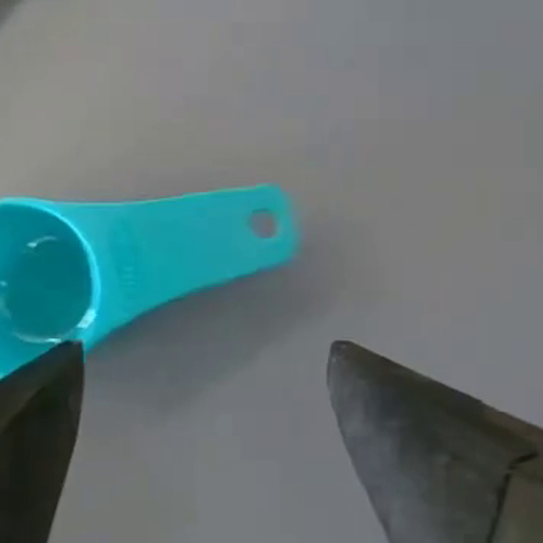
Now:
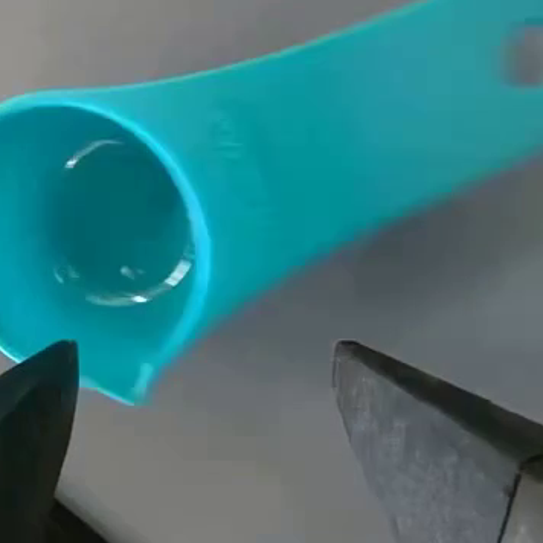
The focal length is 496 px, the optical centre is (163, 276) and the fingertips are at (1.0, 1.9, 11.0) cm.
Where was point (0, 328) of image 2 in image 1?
out of view
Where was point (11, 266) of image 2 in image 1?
out of view
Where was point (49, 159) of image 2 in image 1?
[16, 240]
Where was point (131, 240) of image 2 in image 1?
[52, 302]
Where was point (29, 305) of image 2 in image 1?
out of view
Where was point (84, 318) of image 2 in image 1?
[12, 345]
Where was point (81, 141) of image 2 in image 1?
[38, 234]
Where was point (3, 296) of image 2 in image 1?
out of view
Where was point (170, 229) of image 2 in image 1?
[77, 298]
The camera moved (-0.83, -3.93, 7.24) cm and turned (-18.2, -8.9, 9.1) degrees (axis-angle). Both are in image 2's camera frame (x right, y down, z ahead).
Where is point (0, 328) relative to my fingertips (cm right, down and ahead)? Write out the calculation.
Same point in image 1: out of view, so can't triangulate
Depth ~ 11.8 cm
Right of the camera = (x - centre x) * depth / focal length = (0 - 163) * 11.8 / 496 = -3.9 cm
Down from the camera = (y - centre y) * depth / focal length = (328 - 276) * 11.8 / 496 = 1.2 cm
Offset = (right, down, depth) - fingertips = (-3.9, 1.2, 11.8) - (1.0, 1.9, 11.0) = (-4.9, -0.7, 0.8) cm
If I closed now, would that point be between the fingertips? maybe
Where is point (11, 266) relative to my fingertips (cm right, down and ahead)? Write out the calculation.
Same point in image 1: out of view, so can't triangulate
Depth ~ 11.8 cm
Right of the camera = (x - centre x) * depth / focal length = (11 - 163) * 11.8 / 496 = -3.6 cm
Down from the camera = (y - centre y) * depth / focal length = (266 - 276) * 11.8 / 496 = -0.2 cm
Offset = (right, down, depth) - fingertips = (-3.6, -0.2, 11.8) - (1.0, 1.9, 11.0) = (-4.6, -2.1, 0.8) cm
If I closed now, would that point be between the fingertips? no
